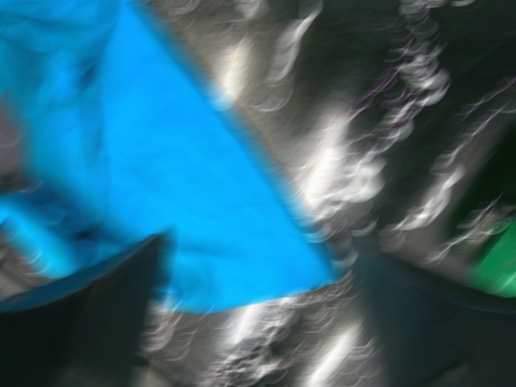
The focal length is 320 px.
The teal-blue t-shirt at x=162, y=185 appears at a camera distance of 31.0 centimeters.
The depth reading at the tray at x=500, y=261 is 19.6 centimeters.
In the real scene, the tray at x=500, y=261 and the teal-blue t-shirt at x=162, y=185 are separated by 27.7 centimeters, point to point.
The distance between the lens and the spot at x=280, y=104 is 24.1 centimeters.
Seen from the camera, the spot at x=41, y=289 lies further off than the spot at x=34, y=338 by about 2.1 centimeters.
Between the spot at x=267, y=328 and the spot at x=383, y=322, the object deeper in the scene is the spot at x=267, y=328.
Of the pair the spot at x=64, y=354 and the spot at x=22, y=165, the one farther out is the spot at x=22, y=165.
